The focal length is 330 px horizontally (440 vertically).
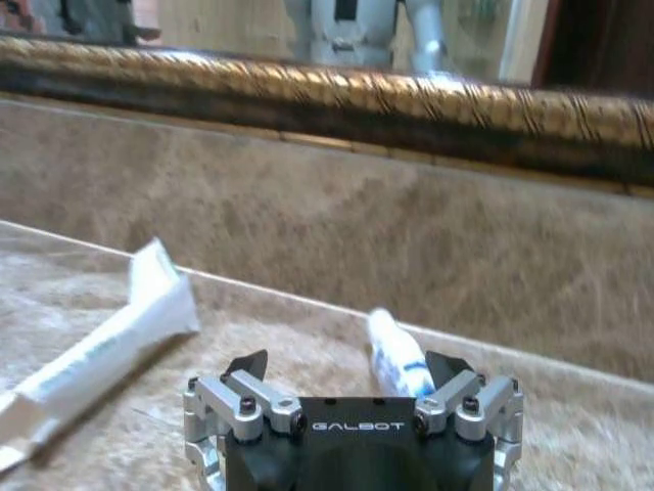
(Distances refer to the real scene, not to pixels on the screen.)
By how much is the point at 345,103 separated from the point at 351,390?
183mm

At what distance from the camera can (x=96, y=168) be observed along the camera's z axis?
0.39 meters

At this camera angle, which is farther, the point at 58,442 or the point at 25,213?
the point at 25,213

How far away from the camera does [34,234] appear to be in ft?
1.40

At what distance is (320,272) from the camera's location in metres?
0.35

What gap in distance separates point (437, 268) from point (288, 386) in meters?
0.16

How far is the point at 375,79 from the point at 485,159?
10.9 centimetres

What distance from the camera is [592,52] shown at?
1.13 m

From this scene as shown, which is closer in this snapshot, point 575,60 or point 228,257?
point 228,257

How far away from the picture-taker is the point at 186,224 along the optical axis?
14.85 inches

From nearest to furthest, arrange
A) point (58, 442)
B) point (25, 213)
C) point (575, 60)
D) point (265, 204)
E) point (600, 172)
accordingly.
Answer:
point (58, 442), point (600, 172), point (265, 204), point (25, 213), point (575, 60)

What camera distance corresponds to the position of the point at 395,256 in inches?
12.89

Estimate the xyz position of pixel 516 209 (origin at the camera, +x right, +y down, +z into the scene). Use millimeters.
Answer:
(165, -29, 292)

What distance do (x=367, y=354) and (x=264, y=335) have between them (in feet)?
0.31

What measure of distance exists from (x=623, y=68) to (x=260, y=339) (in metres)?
1.24

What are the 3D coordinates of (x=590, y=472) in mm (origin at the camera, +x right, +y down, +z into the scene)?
(176, 111, 224)

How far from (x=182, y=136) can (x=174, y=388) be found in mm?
202

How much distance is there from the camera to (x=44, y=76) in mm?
373

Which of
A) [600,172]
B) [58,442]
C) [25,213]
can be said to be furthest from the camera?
[25,213]

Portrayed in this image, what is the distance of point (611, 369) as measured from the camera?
1.000 ft

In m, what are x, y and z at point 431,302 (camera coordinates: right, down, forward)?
(0.101, 0.036, 0.330)

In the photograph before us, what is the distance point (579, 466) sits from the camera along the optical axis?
0.741 feet

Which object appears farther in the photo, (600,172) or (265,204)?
(265,204)
